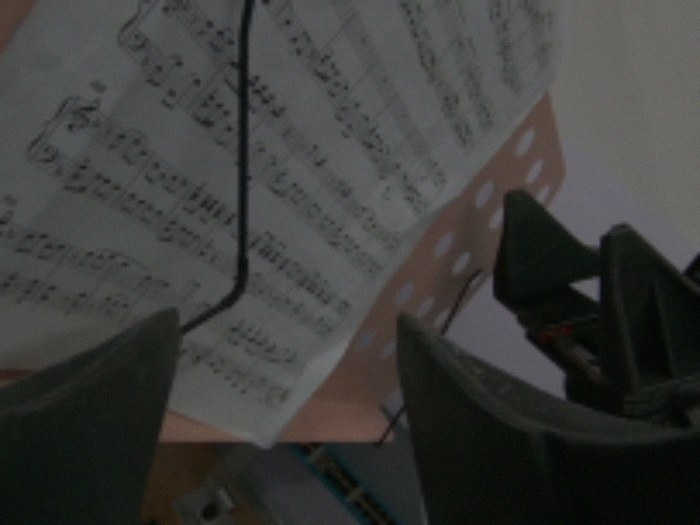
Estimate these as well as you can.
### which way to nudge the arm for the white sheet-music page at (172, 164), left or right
left

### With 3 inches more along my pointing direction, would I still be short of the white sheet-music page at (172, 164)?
no

